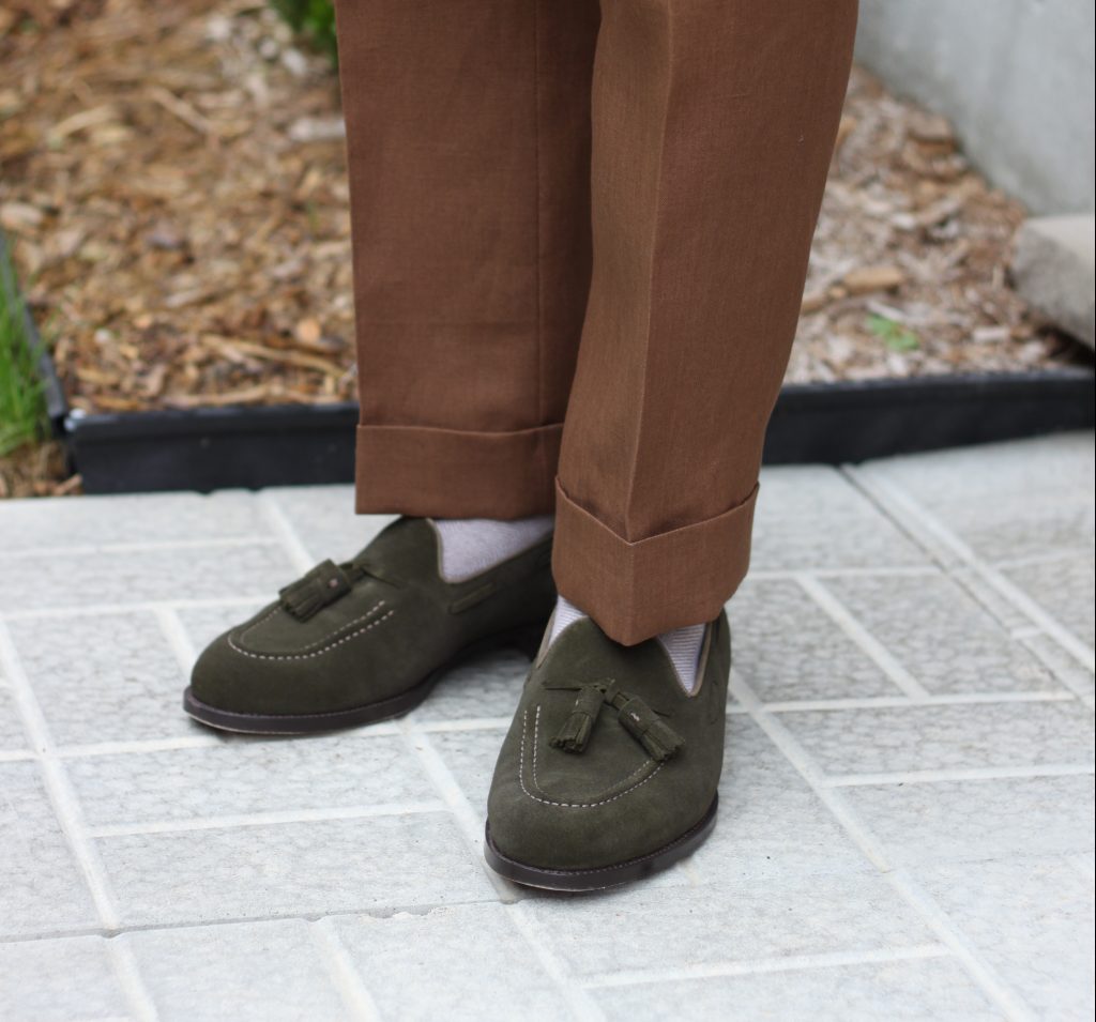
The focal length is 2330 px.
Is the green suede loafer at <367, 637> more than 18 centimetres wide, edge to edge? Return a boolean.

false

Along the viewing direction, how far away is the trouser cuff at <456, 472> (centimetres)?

143.5 centimetres

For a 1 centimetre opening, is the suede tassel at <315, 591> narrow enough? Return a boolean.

false

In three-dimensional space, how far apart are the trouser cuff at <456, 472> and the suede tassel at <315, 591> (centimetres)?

11.3 centimetres

